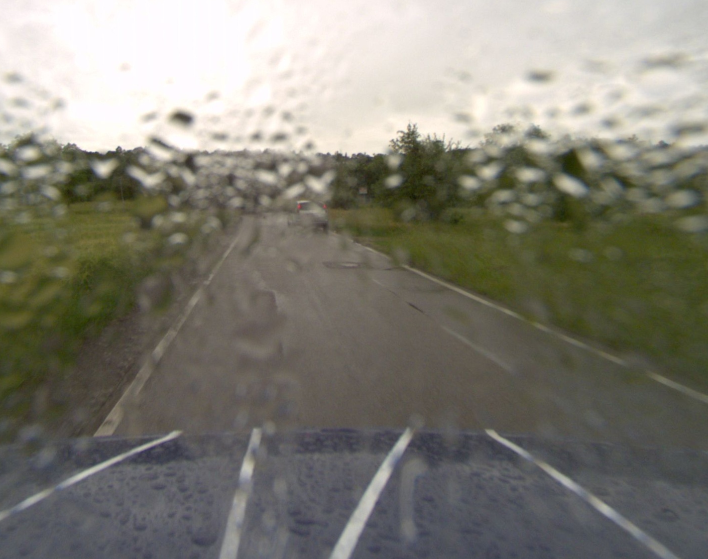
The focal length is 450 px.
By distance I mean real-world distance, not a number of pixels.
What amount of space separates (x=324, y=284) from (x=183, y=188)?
42.2 meters

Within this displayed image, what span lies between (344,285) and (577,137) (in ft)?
77.9

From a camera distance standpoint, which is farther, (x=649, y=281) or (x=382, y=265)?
(x=382, y=265)

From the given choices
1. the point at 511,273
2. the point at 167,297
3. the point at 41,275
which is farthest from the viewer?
the point at 511,273

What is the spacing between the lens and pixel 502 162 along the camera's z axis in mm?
84916

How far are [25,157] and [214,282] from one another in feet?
215

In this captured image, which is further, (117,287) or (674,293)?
(117,287)

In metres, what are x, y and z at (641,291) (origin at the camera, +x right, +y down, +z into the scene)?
(4.29, 0.08, 8.29)

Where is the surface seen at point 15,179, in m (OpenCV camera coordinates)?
(-46.04, -12.89, 52.49)

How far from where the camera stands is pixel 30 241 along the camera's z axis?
1347cm

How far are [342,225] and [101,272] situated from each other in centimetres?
1681

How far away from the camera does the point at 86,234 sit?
1508 centimetres

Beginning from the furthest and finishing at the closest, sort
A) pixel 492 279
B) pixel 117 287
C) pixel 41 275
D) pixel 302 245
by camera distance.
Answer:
pixel 302 245
pixel 492 279
pixel 117 287
pixel 41 275

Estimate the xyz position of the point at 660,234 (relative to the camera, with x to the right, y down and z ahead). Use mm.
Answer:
(13950, -2397, 24823)

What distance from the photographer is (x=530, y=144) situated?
82790 millimetres

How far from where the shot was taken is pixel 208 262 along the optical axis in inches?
455

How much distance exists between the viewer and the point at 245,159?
52640mm

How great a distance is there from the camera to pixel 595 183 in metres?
26.9

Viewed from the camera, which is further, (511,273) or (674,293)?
(511,273)

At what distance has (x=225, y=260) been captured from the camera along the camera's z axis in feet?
39.2

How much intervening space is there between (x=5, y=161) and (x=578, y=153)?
6824 cm

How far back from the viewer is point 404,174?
82.0 ft

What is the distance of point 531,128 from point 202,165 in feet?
203
